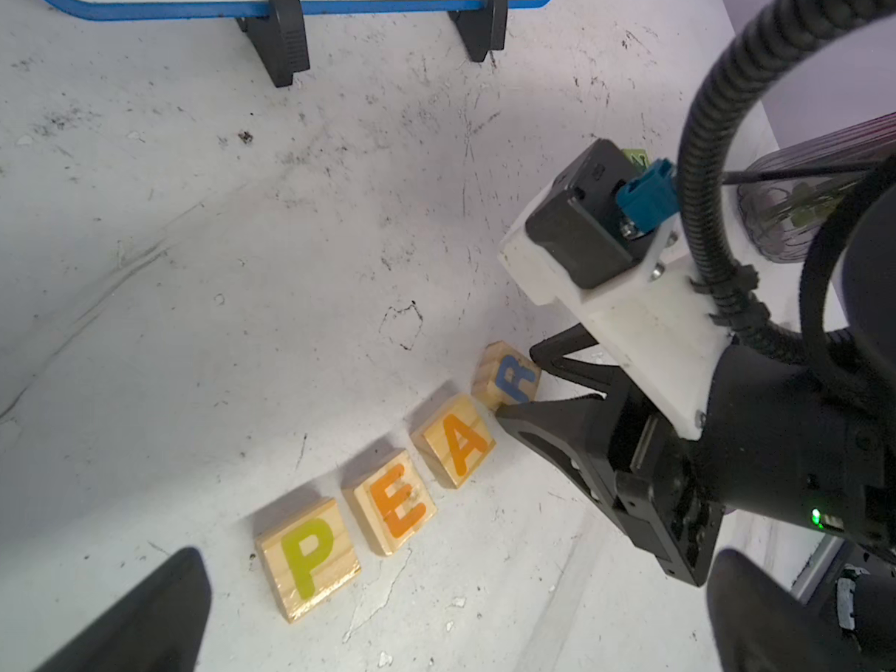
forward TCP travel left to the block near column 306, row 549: 6 centimeters
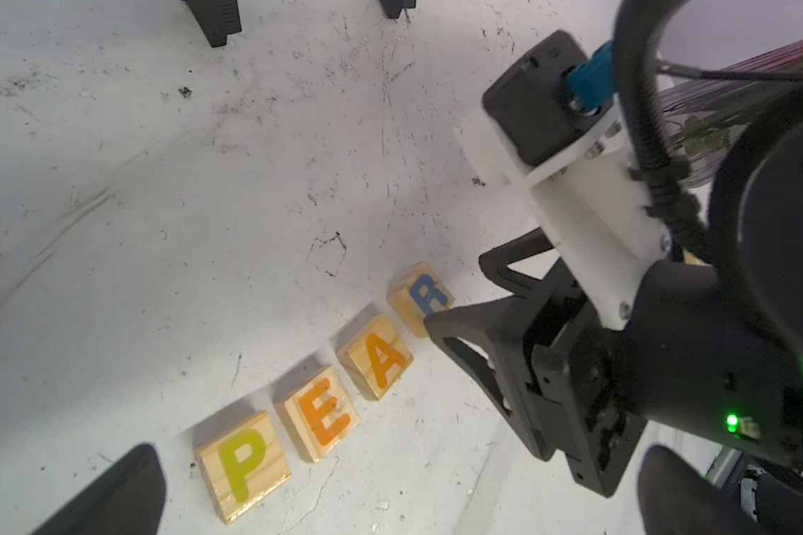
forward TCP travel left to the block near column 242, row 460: 7 centimeters
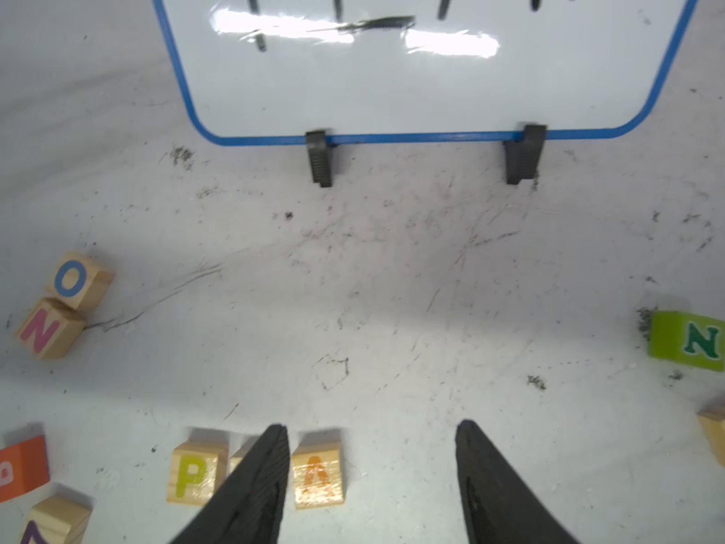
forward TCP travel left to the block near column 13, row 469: 6 centimeters
